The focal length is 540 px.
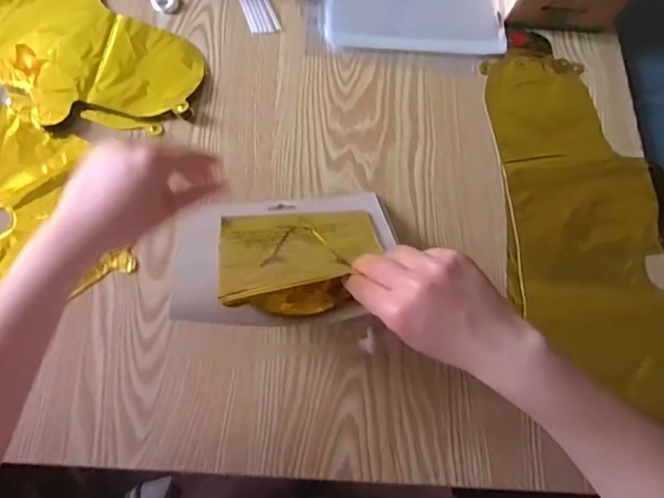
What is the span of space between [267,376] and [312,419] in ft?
0.18

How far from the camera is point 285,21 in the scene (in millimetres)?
609

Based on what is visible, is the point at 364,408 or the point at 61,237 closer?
the point at 61,237

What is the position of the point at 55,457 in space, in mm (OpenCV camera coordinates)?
(-235, 176, 457)

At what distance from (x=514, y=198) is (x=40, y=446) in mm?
507

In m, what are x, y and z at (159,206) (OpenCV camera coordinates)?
(-0.117, -0.028, 0.354)

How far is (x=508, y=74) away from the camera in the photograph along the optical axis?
24.27 inches

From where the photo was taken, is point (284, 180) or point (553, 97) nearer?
point (284, 180)

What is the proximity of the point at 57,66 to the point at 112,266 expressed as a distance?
0.24 m

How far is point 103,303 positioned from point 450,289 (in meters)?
0.33

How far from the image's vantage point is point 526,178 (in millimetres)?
581

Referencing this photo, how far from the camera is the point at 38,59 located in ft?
1.82

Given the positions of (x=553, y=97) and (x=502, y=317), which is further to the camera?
(x=553, y=97)

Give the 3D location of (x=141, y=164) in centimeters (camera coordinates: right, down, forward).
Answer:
(-12.2, -5.4, 33.2)

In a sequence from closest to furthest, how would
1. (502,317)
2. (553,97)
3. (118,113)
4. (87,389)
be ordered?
(502,317)
(87,389)
(118,113)
(553,97)

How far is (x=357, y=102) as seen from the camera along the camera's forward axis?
23.21 inches

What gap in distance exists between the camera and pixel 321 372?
1.658ft

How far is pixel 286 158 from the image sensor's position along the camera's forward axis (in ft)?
1.84

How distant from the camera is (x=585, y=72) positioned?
63.9 centimetres

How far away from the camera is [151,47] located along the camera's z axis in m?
0.57

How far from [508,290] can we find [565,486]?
0.17 metres

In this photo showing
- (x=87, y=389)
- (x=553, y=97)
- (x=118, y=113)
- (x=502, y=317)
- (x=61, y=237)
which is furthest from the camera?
(x=553, y=97)

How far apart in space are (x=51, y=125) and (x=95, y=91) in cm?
5.8
